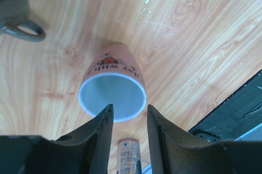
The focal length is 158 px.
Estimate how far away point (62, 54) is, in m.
0.220
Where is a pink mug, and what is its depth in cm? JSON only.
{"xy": [109, 67], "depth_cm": 14.3}
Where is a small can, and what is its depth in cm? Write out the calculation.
Pixel: (129, 156)
Edges: (117, 155), (140, 155)
Size in pixels = 140 − 117 = 23 px
True size ≈ 4.8 cm
Depth = focal length × true size ÷ size in pixels = 158 × 4.8 ÷ 23 = 33.0 cm
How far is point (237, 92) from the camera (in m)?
0.276
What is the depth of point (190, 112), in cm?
30.9
